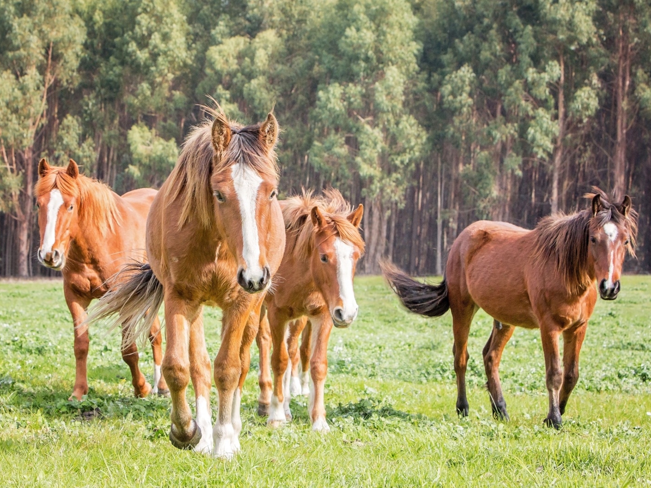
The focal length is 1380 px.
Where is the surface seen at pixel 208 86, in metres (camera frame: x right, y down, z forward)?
(-6.74, -9.08, 79.22)

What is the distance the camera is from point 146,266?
40.8ft

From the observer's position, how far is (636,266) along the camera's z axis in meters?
76.2

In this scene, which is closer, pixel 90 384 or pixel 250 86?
pixel 90 384

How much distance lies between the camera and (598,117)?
259ft

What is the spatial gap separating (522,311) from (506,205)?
2368 inches

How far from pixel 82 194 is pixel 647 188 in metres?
66.5

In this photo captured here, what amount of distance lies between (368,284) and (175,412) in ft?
167

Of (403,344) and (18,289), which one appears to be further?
(18,289)

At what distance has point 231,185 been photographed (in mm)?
8599

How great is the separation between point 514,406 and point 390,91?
56877 millimetres

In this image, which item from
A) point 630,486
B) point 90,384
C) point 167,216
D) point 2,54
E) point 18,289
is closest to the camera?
point 630,486

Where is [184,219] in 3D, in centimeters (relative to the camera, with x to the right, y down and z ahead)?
(-96, -17, 939)

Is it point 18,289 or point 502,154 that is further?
point 502,154

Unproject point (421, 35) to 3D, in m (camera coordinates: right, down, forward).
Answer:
(5.51, -12.01, 79.15)

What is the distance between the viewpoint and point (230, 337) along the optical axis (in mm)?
9606

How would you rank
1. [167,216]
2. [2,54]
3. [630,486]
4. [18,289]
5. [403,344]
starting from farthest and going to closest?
[2,54] > [18,289] > [403,344] > [167,216] > [630,486]

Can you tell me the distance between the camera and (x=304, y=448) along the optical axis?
392 inches

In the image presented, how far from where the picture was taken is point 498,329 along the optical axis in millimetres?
16244

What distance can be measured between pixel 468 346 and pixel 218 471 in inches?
800

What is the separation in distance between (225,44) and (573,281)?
212ft

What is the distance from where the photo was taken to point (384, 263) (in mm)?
19285

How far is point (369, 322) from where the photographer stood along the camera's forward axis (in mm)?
36349
